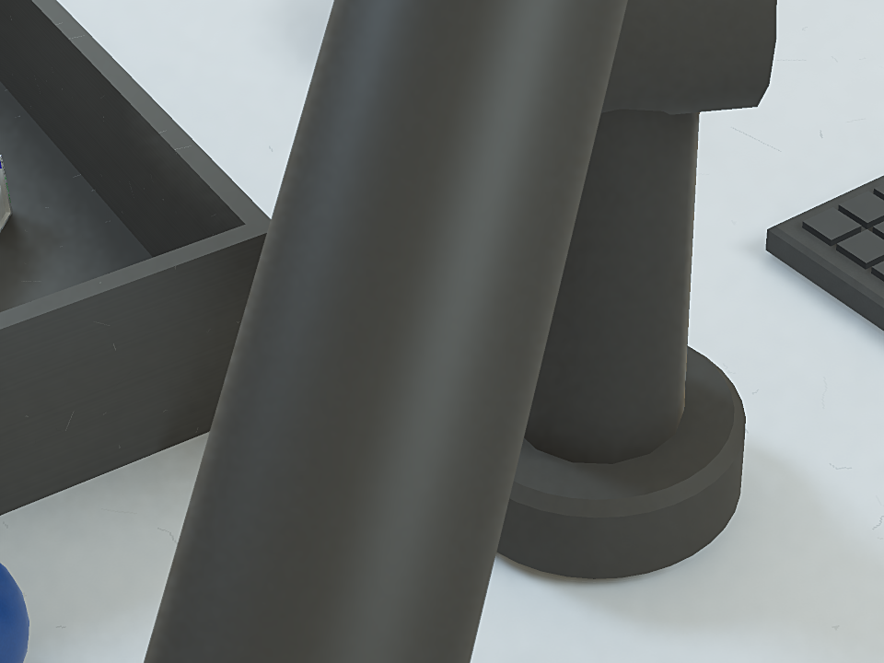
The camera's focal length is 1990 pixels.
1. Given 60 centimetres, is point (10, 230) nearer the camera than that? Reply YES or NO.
NO
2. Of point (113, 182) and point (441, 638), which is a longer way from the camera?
Point (113, 182) is more distant.
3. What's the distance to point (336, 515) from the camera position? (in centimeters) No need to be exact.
I'd estimate 35 centimetres.
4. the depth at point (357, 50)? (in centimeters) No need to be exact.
Looks like 38 centimetres.
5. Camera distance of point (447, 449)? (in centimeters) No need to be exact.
That's 36 centimetres.
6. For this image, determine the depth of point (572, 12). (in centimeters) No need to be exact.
38 centimetres from the camera.
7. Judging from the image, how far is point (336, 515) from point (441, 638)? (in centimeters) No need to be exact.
It's about 3 centimetres.
